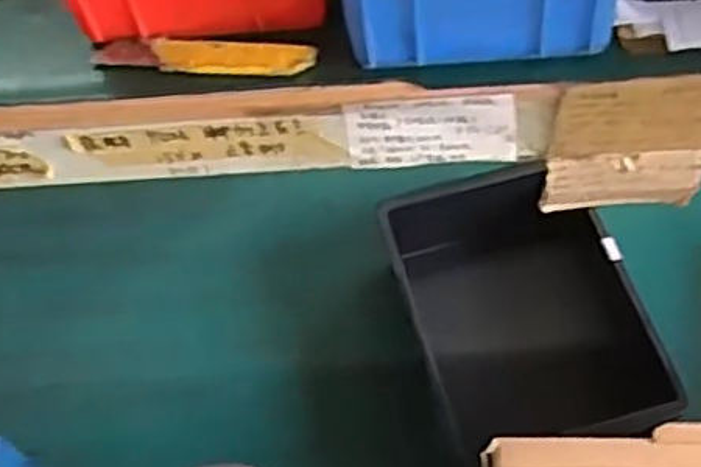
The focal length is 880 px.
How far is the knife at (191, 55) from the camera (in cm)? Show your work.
Edge pixels: (93, 55), (317, 61)
Physical size across the view ≈ 10.5 cm
Apparent size = √((317 − 93)² + (61 − 55)²) = 224 px
Distance from the camera = focal length × physical size ÷ apparent size = 880 × 10.5 ÷ 224 = 41.2 cm
